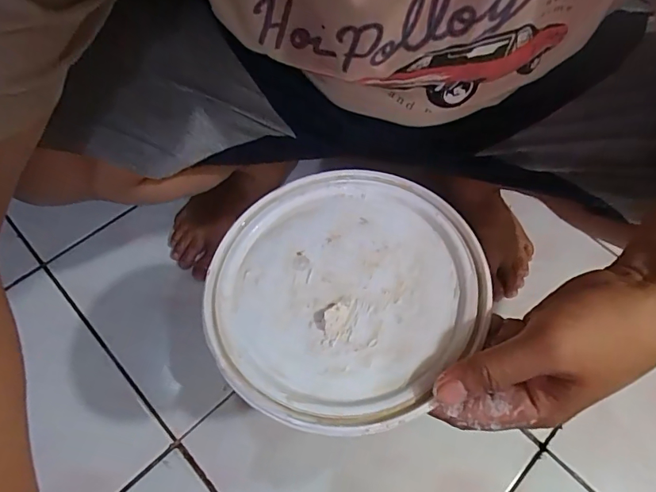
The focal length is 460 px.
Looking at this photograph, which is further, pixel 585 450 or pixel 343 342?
pixel 585 450

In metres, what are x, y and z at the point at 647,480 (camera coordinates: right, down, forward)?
(0.364, 0.267, 0.520)

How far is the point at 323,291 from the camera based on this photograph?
0.299 metres

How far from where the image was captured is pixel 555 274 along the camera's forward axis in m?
0.678

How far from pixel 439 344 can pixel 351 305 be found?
5.8cm

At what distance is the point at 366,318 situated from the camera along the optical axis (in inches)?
11.29

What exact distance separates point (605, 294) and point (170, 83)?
0.947 ft

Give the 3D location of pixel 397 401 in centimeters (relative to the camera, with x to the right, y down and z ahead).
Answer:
(3.9, 8.7, 25.7)

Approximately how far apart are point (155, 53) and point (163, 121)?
42mm

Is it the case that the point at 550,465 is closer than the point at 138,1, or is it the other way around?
the point at 138,1

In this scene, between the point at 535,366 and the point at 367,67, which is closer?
the point at 535,366

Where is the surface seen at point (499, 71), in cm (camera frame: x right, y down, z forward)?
(11.6, -11.7, 30.9)

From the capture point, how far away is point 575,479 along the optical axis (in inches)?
20.51

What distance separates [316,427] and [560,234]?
1.876 feet

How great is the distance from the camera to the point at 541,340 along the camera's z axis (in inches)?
8.83

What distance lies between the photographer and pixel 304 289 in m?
0.303

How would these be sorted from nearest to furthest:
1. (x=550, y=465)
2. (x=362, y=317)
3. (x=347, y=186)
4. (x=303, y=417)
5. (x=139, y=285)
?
(x=303, y=417)
(x=362, y=317)
(x=347, y=186)
(x=550, y=465)
(x=139, y=285)

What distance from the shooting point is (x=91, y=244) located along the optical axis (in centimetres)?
64.3

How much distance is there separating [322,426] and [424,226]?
0.478 feet

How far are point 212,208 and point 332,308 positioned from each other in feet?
1.246

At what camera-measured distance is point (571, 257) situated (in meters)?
0.674

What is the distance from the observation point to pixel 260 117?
37.9cm

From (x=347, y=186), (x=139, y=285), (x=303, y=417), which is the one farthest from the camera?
(x=139, y=285)
